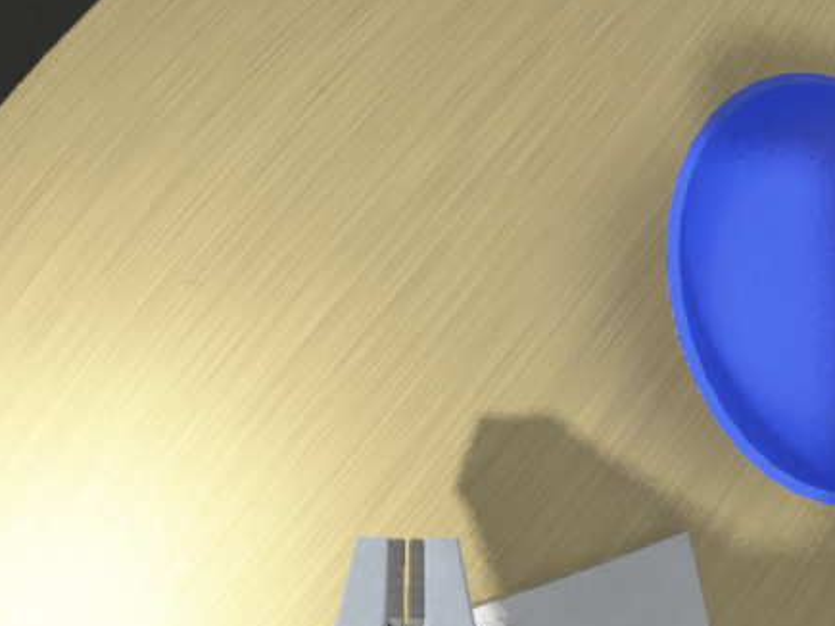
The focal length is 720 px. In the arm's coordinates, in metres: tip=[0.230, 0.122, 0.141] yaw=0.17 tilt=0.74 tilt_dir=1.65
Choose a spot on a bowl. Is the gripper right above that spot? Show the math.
Bowl: at (830, 288)
Going straight down, the gripper lands at: (391, 525)
Gap right in the picture ≈ 0.123 m
Gap up in the picture ≈ 0.063 m
Picture right, in the arm's axes = (cos(yaw), sin(yaw)) = (cos(0.17), sin(0.17)) = (0.986, 0.169)
Picture up, in the arm's axes = (-sin(yaw), cos(yaw)) = (-0.169, 0.986)
Move = gap right · picture right + gap up · picture up = 0.123 · (0.986, 0.169) + 0.063 · (-0.169, 0.986) = (0.111, 0.083) m
New position = tip + move = (0.230, 0.122) + (0.111, 0.083) = (0.341, 0.205) m
Distance to move = √(0.111² + 0.083²) = 0.139 m
Lined up (within 0.02 m)? 0.139 ≥ 0.02, so no
